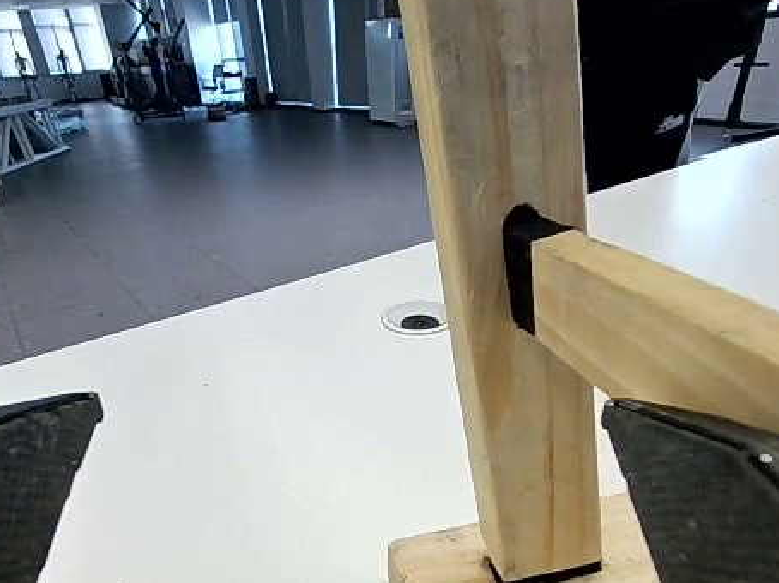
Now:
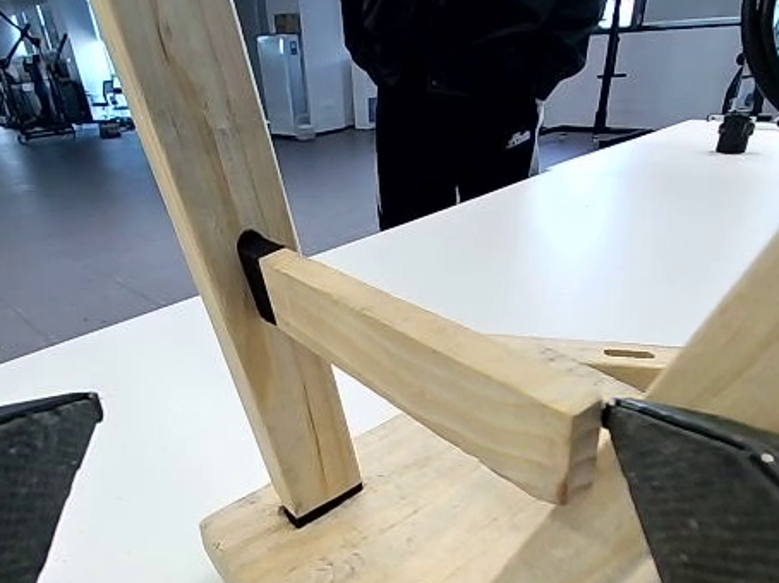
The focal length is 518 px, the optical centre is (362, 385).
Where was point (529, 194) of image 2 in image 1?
[678, 186]
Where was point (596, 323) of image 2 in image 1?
out of view
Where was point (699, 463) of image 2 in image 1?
on the gripper
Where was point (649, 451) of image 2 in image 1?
on the gripper
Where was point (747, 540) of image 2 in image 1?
on the gripper
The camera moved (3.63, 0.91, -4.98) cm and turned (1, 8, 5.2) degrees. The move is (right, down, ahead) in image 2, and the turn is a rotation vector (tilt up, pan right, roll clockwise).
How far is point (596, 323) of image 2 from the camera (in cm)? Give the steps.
Same point in image 1: out of view, so can't triangulate
Depth by eye ≈ 43.4 cm
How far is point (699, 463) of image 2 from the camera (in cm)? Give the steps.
Same point in image 1: it moves with the camera, so can't triangulate
Depth by eye ≈ 7.0 cm
